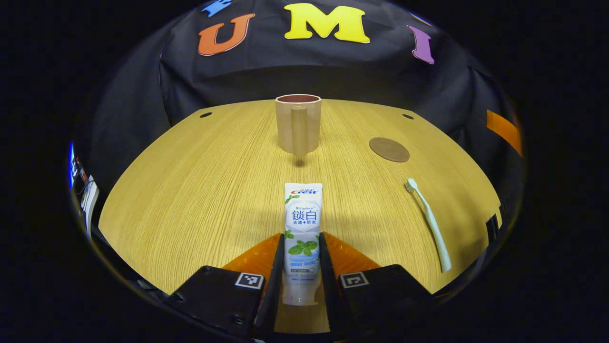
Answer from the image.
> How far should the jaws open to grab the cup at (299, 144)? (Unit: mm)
The cup at (299, 144): about 67 mm.
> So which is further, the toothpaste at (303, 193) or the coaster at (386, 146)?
The coaster lies farther out.
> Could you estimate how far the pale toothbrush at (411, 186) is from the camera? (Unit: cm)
Approximately 18.3 cm.
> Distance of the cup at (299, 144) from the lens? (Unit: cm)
It's about 21.1 cm away.
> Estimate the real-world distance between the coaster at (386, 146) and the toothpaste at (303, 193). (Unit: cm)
~23.2 cm
